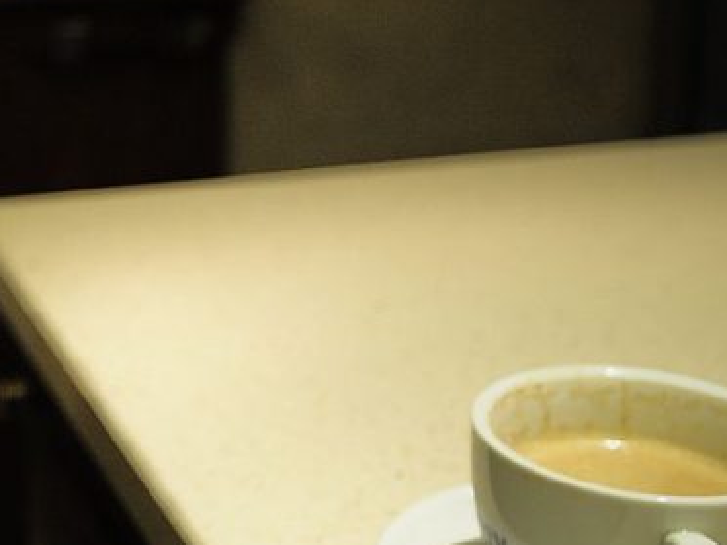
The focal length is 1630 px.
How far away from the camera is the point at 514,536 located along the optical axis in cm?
61

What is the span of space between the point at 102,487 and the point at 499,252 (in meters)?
0.32

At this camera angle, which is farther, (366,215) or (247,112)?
(247,112)

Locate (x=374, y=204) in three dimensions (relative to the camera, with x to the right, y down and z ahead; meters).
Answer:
(0.01, -0.05, 1.17)

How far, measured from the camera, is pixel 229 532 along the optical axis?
2.33ft

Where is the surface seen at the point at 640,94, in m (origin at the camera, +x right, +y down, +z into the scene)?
(0.35, -0.23, 2.16)

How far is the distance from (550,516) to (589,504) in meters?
0.02

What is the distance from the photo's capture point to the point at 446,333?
0.95 m

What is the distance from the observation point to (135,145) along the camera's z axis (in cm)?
180

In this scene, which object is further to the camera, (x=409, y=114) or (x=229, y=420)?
(x=409, y=114)

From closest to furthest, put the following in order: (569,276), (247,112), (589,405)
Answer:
(589,405) → (569,276) → (247,112)

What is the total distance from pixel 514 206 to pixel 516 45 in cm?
89

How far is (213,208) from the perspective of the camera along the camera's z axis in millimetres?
1142

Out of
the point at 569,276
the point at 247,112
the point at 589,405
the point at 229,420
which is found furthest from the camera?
the point at 247,112

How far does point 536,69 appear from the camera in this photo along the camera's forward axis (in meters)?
2.06

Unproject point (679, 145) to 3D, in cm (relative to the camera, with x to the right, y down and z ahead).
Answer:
(25, -10, 135)

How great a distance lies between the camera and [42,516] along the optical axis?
1.04m

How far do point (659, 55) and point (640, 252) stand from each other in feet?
3.61

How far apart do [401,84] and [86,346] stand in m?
1.10

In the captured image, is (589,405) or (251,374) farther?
(251,374)

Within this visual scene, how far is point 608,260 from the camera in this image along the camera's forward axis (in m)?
1.08

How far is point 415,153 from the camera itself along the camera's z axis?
2.00 m

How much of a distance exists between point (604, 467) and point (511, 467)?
73 mm
